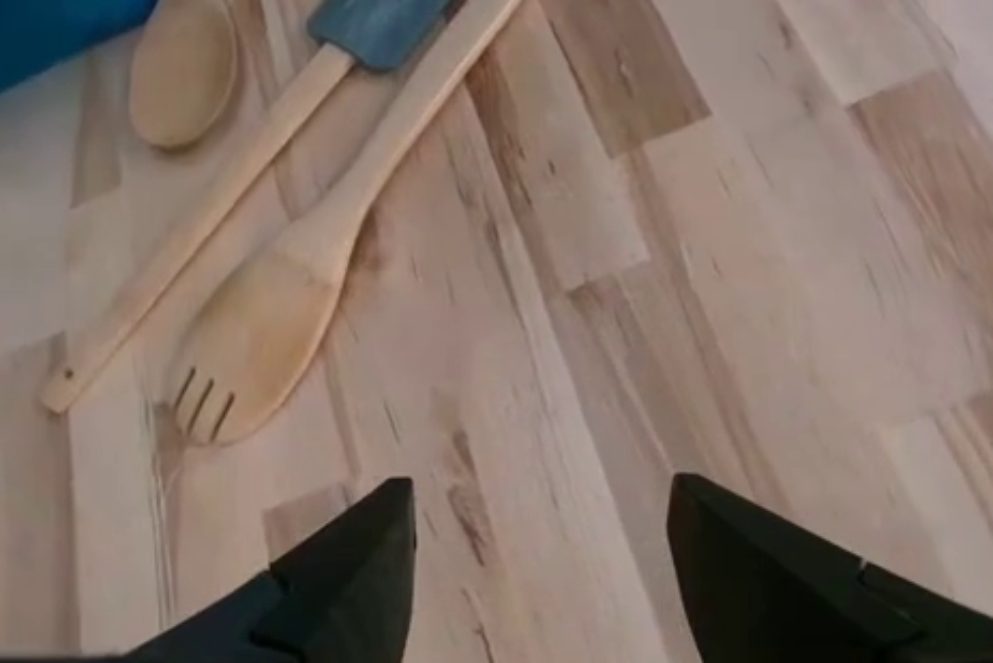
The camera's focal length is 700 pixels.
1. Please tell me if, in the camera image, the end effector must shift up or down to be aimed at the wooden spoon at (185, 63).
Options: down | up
up
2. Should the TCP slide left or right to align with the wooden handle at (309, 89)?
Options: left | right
left
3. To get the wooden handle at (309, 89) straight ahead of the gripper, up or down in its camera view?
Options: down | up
up
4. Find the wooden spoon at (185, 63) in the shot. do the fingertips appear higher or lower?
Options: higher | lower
lower
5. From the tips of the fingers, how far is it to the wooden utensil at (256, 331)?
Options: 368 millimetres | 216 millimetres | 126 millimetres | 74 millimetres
216 millimetres
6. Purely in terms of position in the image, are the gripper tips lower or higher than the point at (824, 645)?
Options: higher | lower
higher
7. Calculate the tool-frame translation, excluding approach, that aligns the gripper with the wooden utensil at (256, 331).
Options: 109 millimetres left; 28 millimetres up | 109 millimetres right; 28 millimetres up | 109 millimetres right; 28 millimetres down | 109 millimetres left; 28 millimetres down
109 millimetres left; 28 millimetres down
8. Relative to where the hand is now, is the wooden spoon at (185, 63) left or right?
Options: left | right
left
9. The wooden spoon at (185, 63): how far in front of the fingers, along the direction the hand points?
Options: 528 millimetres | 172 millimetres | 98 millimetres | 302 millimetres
302 millimetres
